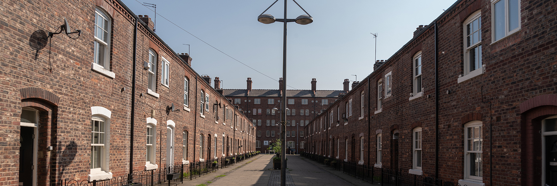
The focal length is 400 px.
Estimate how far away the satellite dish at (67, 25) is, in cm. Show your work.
Edge pixels: (64, 16), (68, 33)
Real size ≈ 38.6 cm
Apparent size = √((68 - 64)² + (33 - 16)²) = 17 px
Distance = focal length · real size / apparent size = 400 · 38.6 / 17 = 908.2 cm
